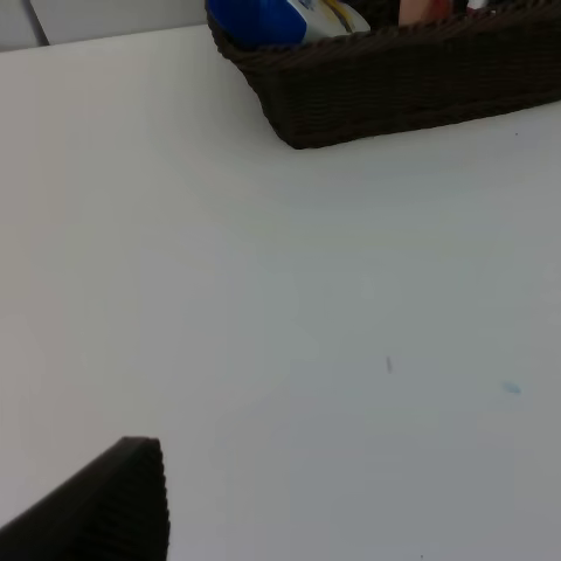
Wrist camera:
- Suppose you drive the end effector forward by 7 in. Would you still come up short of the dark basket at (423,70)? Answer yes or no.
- Yes.
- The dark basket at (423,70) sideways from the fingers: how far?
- About 35 mm to the right.
